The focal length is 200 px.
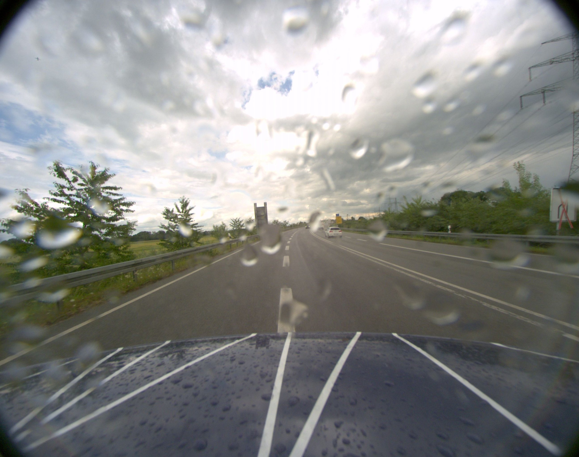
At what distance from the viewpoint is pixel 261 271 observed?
7.73 m

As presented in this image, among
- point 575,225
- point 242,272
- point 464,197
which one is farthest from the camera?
point 464,197

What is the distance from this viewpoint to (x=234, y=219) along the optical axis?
40139mm

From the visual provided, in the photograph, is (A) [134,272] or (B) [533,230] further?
(B) [533,230]

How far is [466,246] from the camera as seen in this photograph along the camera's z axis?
1342cm

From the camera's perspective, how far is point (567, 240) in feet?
29.7

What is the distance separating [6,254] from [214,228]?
74.7 feet

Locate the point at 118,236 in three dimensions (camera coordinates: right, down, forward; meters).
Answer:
(-9.44, 0.30, 11.17)

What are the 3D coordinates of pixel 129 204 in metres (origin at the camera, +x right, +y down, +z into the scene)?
(-9.50, -1.54, 11.94)

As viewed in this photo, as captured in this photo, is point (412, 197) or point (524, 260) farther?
point (412, 197)

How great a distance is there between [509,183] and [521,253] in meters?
7.22

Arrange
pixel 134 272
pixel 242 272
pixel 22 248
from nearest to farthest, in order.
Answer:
1. pixel 134 272
2. pixel 242 272
3. pixel 22 248

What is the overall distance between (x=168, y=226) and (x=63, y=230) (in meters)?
9.97

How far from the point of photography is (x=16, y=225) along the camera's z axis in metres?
9.11

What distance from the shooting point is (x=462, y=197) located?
23.5 metres

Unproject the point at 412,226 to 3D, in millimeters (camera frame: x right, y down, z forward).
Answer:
(15170, -492, 25252)

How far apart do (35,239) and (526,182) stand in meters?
28.7

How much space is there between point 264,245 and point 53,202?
1354cm

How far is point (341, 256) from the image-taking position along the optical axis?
36.4ft

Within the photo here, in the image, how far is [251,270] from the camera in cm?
812

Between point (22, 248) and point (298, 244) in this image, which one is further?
point (298, 244)

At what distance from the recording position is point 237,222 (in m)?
39.6

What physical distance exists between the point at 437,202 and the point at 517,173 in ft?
35.5
